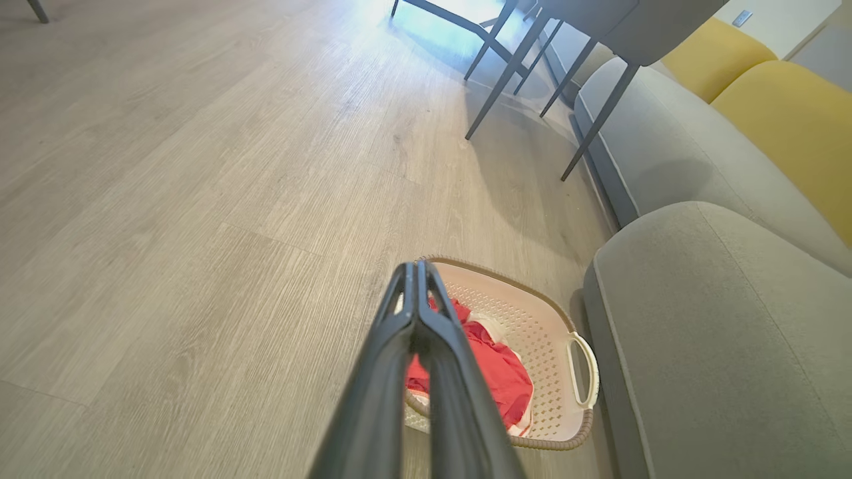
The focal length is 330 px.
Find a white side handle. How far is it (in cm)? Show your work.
Pixel: (575, 338)
Edge pixels: (577, 334), (590, 408)
Size in the image = sqrt((590 - 577)^2 + (408 - 334)^2) = 75 px
Actual size ≈ 10.2 cm
Distance = focal length * actual size / size in the image = 330 * 10.2 / 75 = 44.9 cm
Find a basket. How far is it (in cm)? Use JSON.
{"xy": [530, 317], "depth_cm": 55.7}
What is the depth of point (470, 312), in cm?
58.0
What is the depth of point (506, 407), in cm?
48.0
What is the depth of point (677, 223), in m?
0.588
